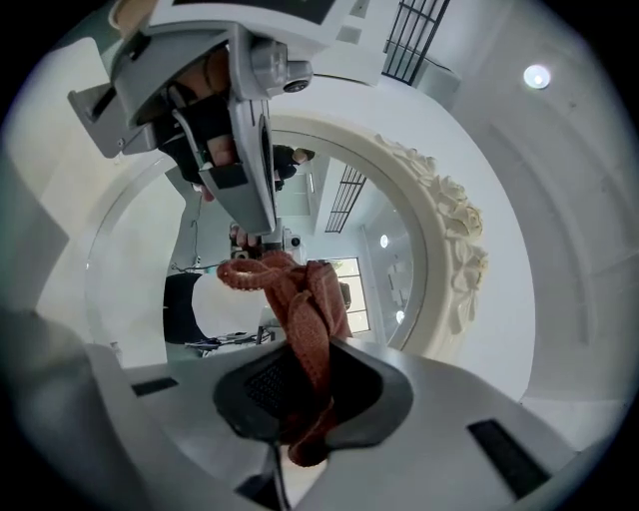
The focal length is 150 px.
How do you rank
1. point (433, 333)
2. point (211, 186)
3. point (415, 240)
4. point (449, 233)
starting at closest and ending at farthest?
point (211, 186) < point (433, 333) < point (449, 233) < point (415, 240)

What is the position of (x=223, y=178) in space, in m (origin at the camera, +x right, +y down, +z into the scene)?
(-0.050, -0.042, 0.065)

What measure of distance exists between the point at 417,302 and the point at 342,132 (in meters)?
0.284

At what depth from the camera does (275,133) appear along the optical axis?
23.8cm

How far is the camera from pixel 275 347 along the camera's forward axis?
0.271 feet

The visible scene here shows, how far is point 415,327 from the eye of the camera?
131 millimetres

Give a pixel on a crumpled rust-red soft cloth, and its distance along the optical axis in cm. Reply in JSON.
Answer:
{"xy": [310, 298], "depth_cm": 9.8}

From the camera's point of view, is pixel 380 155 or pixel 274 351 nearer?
pixel 274 351

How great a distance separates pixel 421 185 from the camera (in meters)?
0.176

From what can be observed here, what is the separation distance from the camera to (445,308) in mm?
117

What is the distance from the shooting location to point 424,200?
17.4 centimetres

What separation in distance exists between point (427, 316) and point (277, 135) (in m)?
0.375

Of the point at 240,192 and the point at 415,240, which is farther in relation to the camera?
the point at 415,240

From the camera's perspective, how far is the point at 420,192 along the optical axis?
17.8cm

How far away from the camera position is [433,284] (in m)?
0.143

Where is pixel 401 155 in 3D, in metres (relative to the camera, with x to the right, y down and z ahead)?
(0.127, -0.160, 0.188)

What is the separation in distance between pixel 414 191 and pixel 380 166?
72 millimetres

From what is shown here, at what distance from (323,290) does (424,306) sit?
119 millimetres
